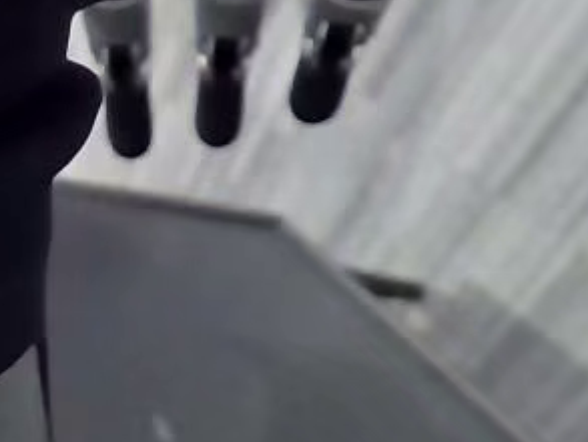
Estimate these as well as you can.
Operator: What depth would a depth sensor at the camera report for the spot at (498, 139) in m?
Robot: 0.687
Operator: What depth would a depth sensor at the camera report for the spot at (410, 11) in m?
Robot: 0.772
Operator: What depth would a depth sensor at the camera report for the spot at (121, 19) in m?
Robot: 0.116
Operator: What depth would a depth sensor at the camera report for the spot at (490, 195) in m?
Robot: 0.690
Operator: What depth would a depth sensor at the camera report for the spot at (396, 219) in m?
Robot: 0.770
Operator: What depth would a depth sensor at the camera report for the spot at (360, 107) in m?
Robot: 0.813
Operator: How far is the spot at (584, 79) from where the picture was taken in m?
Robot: 0.638
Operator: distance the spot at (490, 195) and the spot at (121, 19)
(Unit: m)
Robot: 0.623
